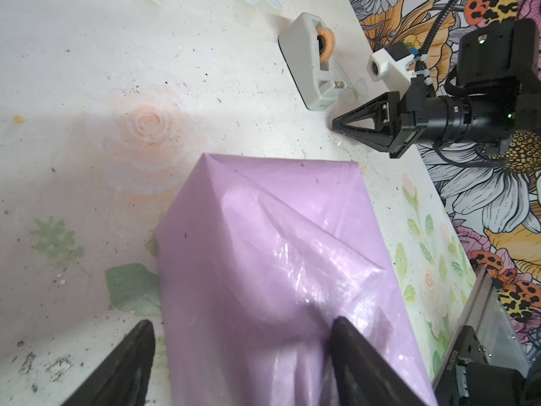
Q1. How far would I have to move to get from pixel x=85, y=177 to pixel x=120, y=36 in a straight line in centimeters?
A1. 14

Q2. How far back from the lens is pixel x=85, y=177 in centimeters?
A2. 17

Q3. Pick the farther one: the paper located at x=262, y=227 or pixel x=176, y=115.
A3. pixel x=176, y=115

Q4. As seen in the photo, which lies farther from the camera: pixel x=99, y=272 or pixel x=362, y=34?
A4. pixel x=362, y=34

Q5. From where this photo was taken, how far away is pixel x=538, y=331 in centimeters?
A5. 60

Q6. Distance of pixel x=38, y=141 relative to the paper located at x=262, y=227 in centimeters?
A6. 17

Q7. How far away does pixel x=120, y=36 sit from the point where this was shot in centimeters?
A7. 21

